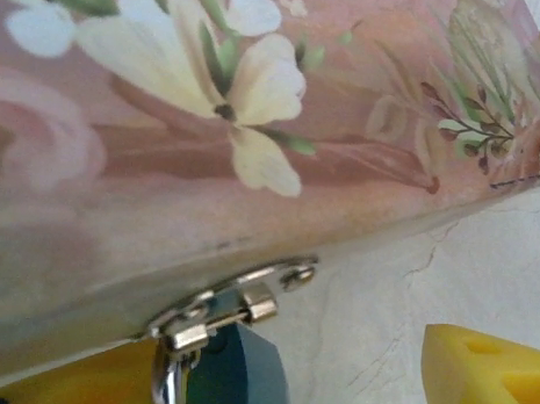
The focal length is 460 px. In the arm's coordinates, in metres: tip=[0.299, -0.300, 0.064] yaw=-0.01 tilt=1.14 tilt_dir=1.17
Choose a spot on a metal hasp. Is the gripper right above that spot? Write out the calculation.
Metal hasp: pixel (177, 338)
Going straight down, the gripper lands at: (208, 374)
Gap right in the image: about -0.032 m
Gap up in the image: about -0.002 m
Image right, in the arm's axes = (cos(yaw), sin(yaw)) = (cos(-0.01), sin(-0.01)) = (1.000, -0.010)
Image up, in the arm's axes = (-sin(yaw), cos(yaw)) = (0.010, 1.000)
Move = gap right * image right + gap up * image up = -0.032 * (1.000, -0.010) + (-0.002) * (0.010, 1.000) = (-0.032, -0.002) m
Target = tip + move = (0.299, -0.300) + (-0.032, -0.002) = (0.267, -0.302) m
Distance to move = sqrt((-0.032)^2 + (-0.002)^2) = 0.032 m
Lined up (within 0.02 m)? 0.032 >= 0.02, so no
